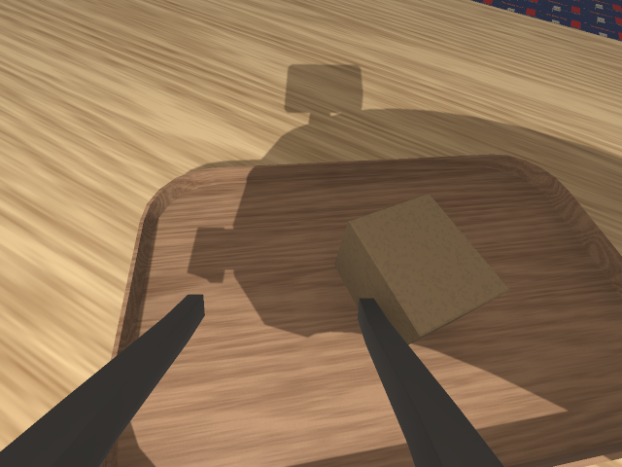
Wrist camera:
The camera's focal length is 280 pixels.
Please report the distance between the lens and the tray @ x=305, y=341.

6.4 in, roughly.

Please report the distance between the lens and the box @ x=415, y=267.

5.3 in, roughly.

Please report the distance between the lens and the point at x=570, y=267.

8.0 in, roughly.

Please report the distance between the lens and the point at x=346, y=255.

6.4 in, roughly.

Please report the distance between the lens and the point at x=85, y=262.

7.1 in, roughly.

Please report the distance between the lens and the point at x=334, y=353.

6.3 in, roughly.

